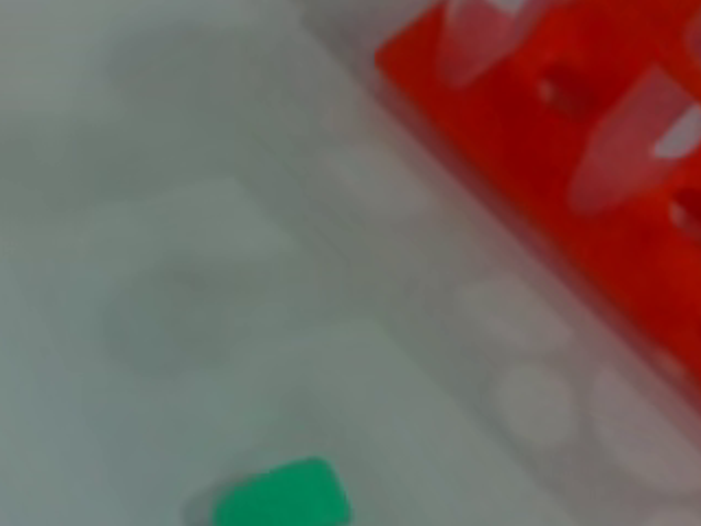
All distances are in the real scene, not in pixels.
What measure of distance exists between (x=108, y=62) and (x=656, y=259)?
108mm

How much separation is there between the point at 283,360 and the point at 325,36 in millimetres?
73

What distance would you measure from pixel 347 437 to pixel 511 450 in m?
0.031

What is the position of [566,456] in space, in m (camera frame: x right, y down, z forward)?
(0.038, 0.035, 0.240)

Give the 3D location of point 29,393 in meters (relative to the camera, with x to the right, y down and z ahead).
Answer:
(-0.051, 0.021, 0.207)

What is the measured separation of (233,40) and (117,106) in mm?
30

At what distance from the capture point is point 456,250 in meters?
0.254

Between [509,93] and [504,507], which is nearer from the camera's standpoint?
[504,507]

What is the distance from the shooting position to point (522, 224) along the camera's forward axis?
0.262m

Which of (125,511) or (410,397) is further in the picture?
(410,397)

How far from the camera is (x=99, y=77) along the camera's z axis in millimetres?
243

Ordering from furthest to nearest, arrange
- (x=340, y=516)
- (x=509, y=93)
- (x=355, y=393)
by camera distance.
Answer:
(x=509, y=93), (x=355, y=393), (x=340, y=516)

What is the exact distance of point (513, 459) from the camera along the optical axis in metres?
0.236

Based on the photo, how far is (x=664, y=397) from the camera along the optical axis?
255mm

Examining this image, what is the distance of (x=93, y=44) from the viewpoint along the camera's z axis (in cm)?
24.6

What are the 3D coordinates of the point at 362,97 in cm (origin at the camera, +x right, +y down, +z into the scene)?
(0.2, -3.2, 26.4)

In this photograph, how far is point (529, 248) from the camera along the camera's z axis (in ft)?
0.854

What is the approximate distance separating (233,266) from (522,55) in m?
0.074

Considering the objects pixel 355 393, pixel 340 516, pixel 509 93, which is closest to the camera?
pixel 340 516

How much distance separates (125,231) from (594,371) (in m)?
0.090

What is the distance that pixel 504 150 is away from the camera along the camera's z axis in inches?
10.15

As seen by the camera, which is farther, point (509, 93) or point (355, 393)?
point (509, 93)

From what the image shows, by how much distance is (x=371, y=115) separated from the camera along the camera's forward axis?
0.262 meters
